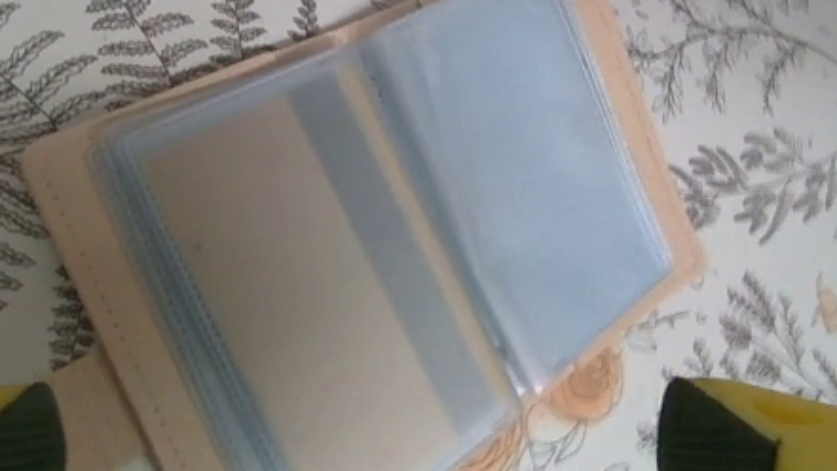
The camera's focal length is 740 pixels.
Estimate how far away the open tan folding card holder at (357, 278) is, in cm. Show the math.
Actual size ≈ 10.0 cm
Edge pixels: (301, 46), (460, 459)
Size in the image = √((460 − 301)² + (459 − 46)²) = 443 px
Distance from the camera = focal length × actual size / size in the image = 740 × 10.0 / 443 = 16.7 cm
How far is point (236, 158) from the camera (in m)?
0.154
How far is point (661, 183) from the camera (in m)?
0.210
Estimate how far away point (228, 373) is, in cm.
14.5
